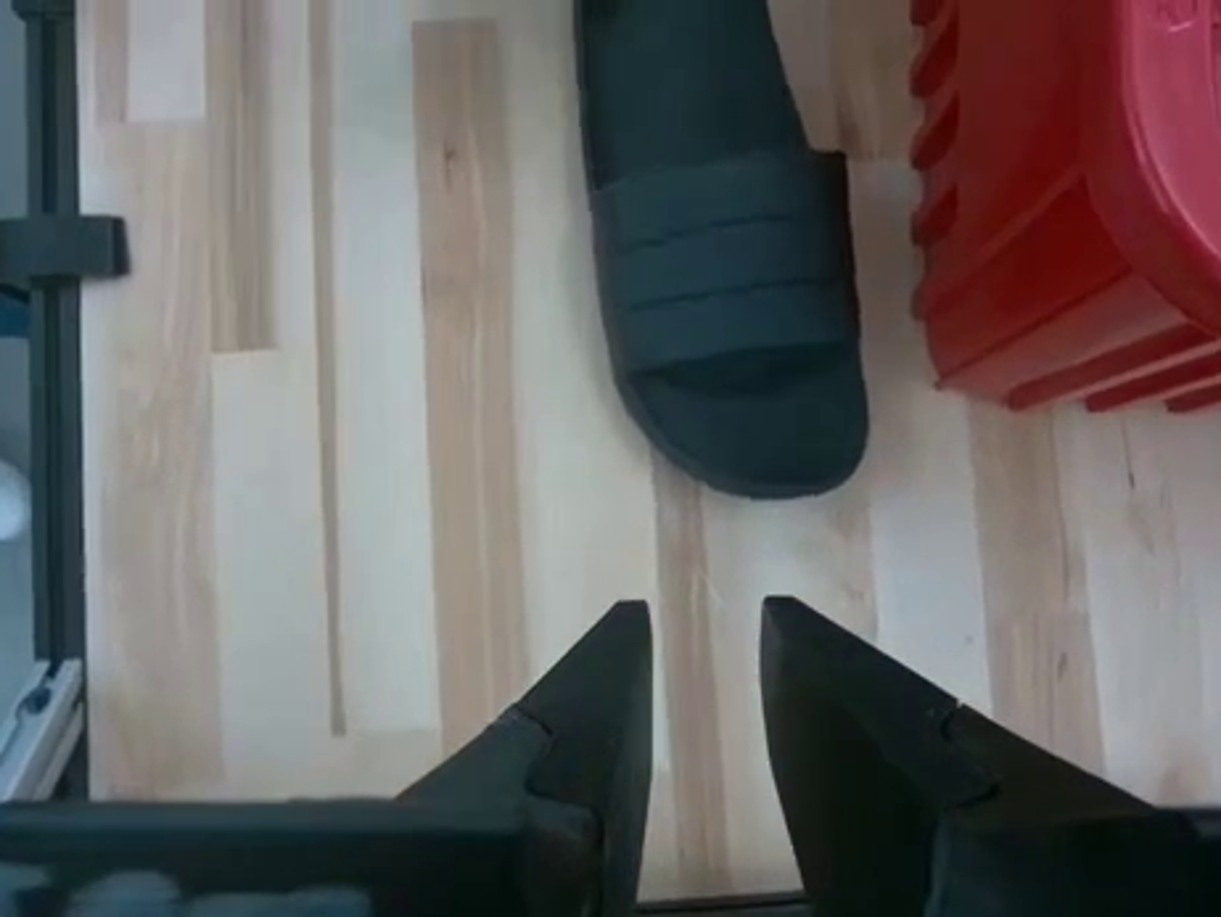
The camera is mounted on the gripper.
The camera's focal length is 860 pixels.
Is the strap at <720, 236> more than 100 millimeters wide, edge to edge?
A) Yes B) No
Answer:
B
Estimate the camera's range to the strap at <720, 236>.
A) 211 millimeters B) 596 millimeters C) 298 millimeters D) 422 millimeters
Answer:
C
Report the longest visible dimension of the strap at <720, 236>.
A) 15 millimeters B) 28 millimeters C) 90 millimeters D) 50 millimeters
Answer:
C
